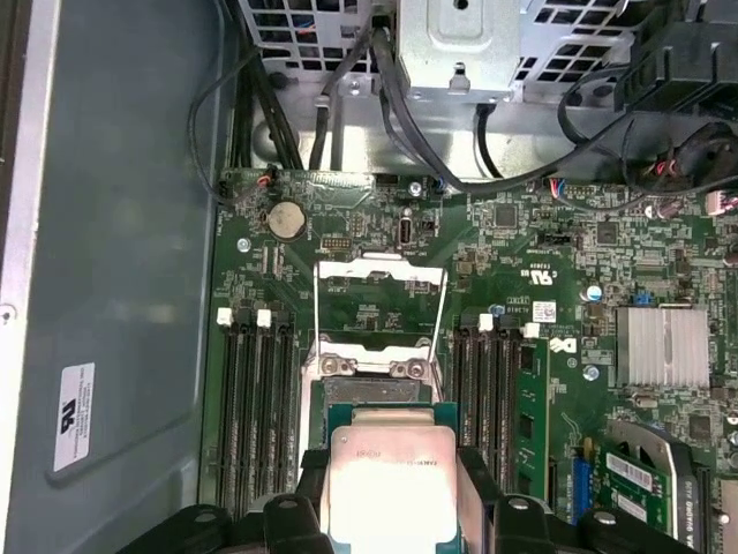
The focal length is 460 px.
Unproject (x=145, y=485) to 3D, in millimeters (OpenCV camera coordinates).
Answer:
(-92, 84, 188)

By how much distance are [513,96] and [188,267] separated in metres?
0.213

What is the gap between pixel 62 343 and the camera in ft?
0.434

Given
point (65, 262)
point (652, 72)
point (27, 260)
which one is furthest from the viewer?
point (652, 72)

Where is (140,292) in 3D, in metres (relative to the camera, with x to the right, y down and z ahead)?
(-0.089, 0.004, 0.178)

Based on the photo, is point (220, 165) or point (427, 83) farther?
point (220, 165)

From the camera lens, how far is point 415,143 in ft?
0.692

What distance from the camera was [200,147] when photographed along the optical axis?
233 mm

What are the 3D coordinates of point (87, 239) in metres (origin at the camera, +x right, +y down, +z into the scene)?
(-0.087, -0.013, 0.142)

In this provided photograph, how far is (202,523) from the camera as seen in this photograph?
0.100 metres

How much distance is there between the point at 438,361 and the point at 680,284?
143mm

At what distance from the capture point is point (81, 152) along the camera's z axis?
0.449 feet

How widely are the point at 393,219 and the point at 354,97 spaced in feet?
0.272

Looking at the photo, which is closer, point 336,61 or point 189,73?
point 189,73

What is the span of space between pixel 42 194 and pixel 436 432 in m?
0.130

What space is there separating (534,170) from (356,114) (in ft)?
0.358

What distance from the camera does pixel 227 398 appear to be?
0.243 meters

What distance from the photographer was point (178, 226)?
212 mm

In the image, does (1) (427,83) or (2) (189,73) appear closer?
(1) (427,83)

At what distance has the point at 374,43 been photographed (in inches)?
7.76

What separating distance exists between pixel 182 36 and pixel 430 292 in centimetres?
17.4

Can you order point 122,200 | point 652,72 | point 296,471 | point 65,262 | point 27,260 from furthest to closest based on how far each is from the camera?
point 296,471 → point 652,72 → point 122,200 → point 65,262 → point 27,260

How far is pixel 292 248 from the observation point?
255 mm
